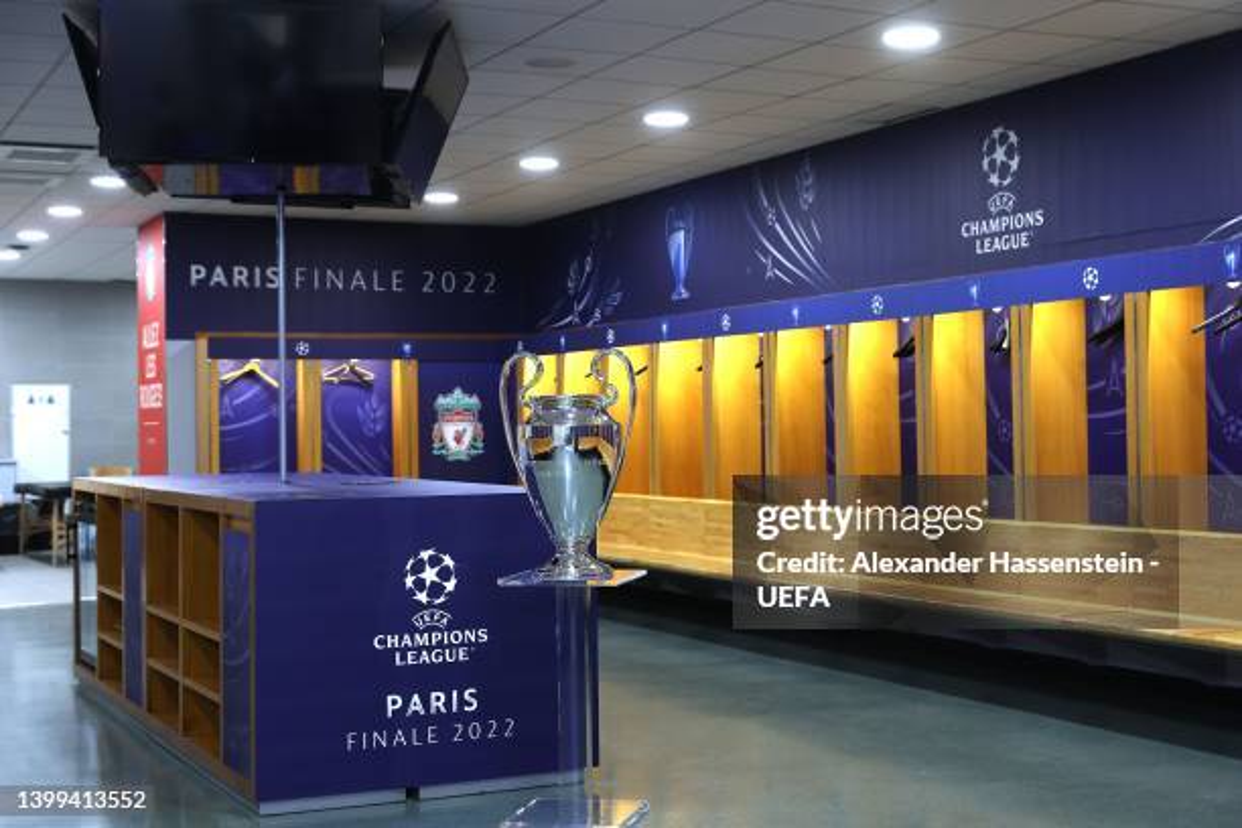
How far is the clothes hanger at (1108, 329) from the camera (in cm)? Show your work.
Edge pixels: (1088, 343), (1125, 321)
Physical size: about 20.8 cm
Size in the image = sqrt((1125 - 1088)^2 + (343 - 321)^2) = 43 px
Focal length: about 1580 px
Distance from the camera = focal length * physical size / size in the image = 1580 * 20.8 / 43 = 764.3 cm
